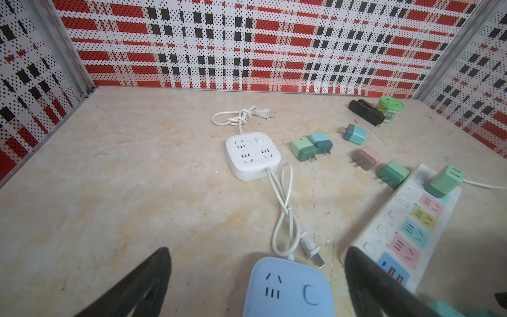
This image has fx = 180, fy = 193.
1. After swapping the power strip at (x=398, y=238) with the teal-based plug at (x=319, y=139), is the teal-based plug at (x=319, y=139) on the left or right side of the power strip, as seen by the camera?
right
2. Dragging both straight at the camera, does the power strip reach it after the teal-based plug at (x=319, y=139)?
no
3. If a conveyor moved the power strip sideways until it reached the gripper, would it carry the power strip left or right in the camera image?
left
4. Would an on-camera flash light the teal-based plug at (x=319, y=139) less strongly than the power strip?
yes
5. Which side of the frame, right or left, holds the teal plug at (x=354, y=135)?
right
6. Turn the image a quarter turn counterclockwise. Which of the teal plug at (x=354, y=135) or the power strip would then be further right?
the power strip
